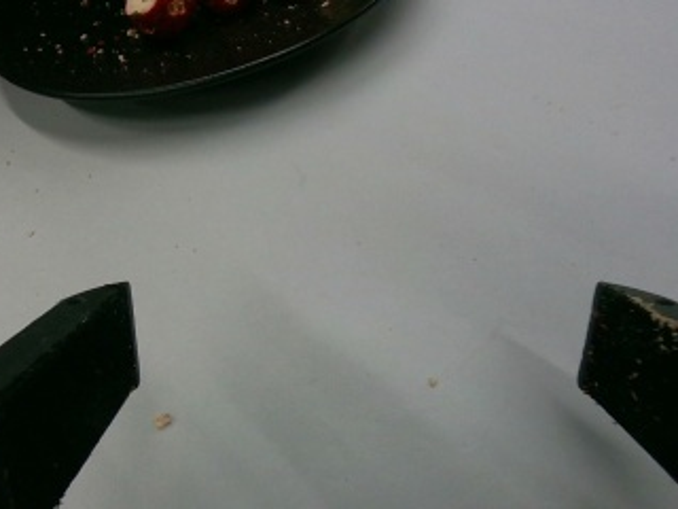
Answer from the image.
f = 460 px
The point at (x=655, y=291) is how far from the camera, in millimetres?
approx. 119 millimetres
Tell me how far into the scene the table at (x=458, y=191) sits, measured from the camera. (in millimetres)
approx. 143 millimetres
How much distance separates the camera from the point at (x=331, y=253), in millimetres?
approx. 136 millimetres
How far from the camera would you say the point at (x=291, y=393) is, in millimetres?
approx. 114 millimetres
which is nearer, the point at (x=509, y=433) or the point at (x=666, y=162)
the point at (x=509, y=433)
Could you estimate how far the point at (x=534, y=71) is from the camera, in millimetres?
approx. 169 millimetres
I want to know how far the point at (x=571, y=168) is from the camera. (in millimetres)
approx. 144 millimetres
